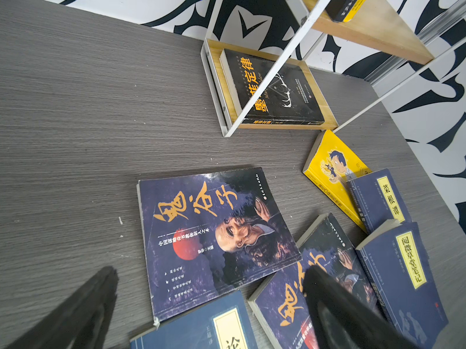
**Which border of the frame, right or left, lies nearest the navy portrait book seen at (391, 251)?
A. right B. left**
A.

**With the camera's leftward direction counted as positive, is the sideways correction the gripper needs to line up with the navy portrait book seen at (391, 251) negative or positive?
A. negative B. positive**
A.

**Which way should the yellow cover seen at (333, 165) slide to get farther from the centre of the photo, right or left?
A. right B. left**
A.

